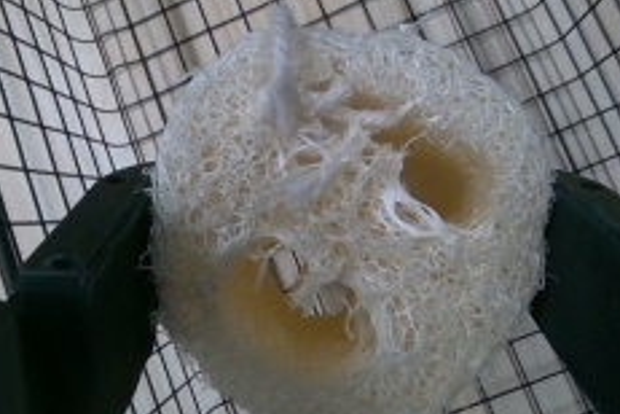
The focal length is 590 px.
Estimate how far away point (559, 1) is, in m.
0.18
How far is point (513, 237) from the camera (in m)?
0.07
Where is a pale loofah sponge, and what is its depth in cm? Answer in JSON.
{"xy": [352, 176], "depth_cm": 7.1}
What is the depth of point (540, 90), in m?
0.18
